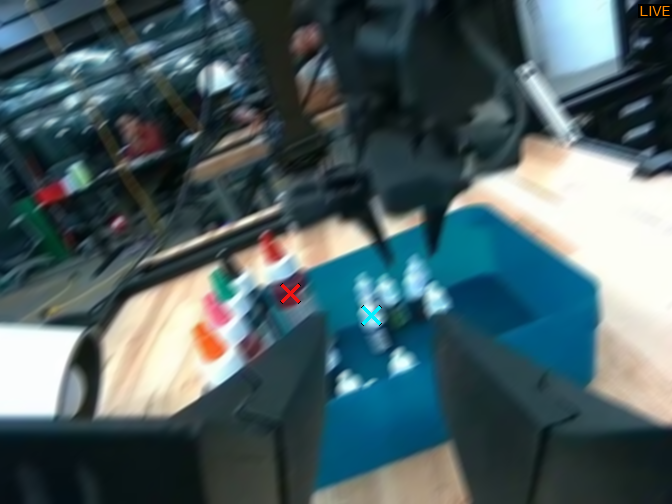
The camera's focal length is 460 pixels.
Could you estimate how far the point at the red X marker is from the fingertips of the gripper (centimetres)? around 28.1cm
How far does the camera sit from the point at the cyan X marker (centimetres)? around 37.8cm
